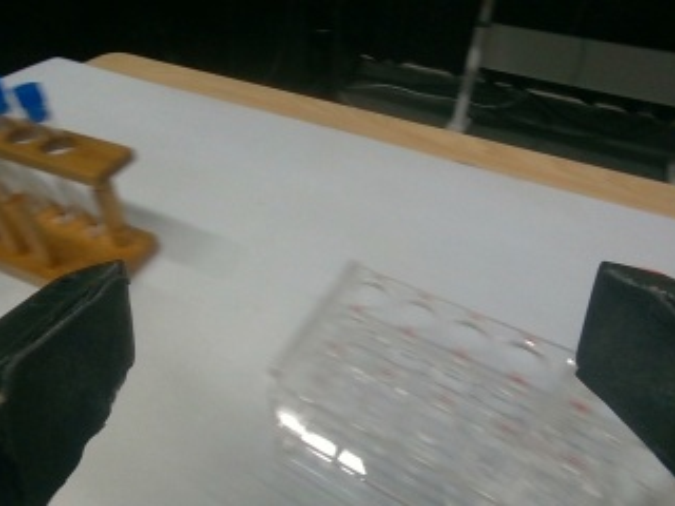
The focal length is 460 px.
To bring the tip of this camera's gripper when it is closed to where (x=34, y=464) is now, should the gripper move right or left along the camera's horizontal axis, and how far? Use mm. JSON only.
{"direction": "left", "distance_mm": 41}

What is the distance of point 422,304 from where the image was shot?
21.8cm

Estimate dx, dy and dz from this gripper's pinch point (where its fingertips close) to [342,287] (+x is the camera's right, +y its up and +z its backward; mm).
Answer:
(1, -10, -110)

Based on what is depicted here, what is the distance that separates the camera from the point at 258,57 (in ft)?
5.134

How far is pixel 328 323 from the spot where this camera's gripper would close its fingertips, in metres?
0.097

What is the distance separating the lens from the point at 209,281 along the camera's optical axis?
1.029ft

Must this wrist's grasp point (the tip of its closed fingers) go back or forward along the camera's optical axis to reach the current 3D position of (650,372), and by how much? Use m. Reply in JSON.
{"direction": "back", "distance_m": 0.036}

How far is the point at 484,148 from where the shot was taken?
0.508 metres

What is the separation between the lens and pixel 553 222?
385 mm

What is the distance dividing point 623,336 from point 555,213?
0.344 meters

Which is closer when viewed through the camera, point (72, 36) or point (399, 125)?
point (399, 125)

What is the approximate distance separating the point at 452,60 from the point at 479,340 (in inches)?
84.34

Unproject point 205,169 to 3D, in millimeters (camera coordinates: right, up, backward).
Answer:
(-122, 77, -414)

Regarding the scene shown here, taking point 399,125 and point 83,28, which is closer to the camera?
point 399,125

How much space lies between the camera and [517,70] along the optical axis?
161.2 centimetres

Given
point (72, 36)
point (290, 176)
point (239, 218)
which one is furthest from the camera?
point (72, 36)

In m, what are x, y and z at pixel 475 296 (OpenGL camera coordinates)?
(0.093, -0.030, -0.320)

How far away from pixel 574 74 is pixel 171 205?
1.593m

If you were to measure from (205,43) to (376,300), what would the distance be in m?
1.543

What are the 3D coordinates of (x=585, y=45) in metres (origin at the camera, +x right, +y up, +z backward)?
(0.775, 0.654, -1.486)

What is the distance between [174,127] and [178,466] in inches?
13.92

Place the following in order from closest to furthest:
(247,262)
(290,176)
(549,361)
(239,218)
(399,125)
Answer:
(549,361) → (247,262) → (239,218) → (290,176) → (399,125)

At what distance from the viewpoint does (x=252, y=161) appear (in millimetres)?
428

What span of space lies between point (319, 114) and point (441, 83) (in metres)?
1.716

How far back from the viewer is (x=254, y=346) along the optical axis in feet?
0.910

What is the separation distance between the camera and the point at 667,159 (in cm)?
168.2

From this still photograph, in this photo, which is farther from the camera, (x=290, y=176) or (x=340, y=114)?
(x=340, y=114)
